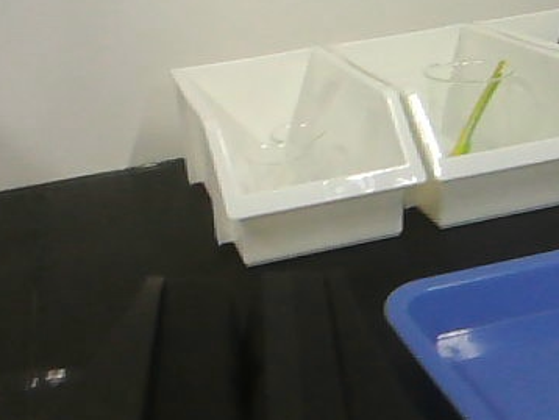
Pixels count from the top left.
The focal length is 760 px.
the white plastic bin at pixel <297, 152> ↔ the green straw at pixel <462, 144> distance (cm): 15
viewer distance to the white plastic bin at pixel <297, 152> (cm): 71
